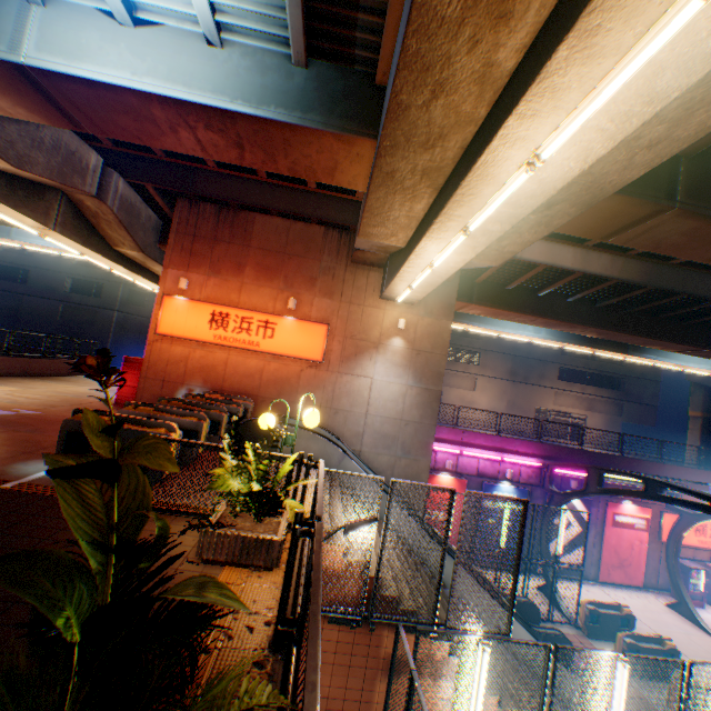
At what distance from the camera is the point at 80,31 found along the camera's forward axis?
23.4 feet

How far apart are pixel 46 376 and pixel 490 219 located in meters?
23.2

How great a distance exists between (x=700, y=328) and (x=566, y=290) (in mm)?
8505

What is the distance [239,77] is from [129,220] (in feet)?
35.3

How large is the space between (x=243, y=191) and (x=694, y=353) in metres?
27.0

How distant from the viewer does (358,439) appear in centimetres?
1477

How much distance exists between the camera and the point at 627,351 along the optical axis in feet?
83.9

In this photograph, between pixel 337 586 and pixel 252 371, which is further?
pixel 252 371

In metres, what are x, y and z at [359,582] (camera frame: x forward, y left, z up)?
(6.31, -0.07, -4.03)

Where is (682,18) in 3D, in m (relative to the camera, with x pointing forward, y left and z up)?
(2.96, -2.72, 2.80)

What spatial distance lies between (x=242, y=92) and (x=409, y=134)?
3929mm

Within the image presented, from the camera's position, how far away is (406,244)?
34.5ft

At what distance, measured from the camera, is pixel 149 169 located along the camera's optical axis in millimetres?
14703

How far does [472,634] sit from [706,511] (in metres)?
10.1

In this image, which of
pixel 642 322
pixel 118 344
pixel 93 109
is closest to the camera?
pixel 93 109

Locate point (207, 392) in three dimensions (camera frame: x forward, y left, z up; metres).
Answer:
(13.91, 5.80, -1.46)

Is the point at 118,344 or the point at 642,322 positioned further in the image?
the point at 118,344

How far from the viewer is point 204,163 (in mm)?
12539

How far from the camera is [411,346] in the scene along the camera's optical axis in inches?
597

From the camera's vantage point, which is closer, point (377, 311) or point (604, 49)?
point (604, 49)

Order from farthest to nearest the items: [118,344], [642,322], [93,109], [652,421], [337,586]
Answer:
1. [652,421]
2. [118,344]
3. [642,322]
4. [93,109]
5. [337,586]

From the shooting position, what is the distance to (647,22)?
124 inches

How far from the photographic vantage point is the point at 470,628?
20.3 feet
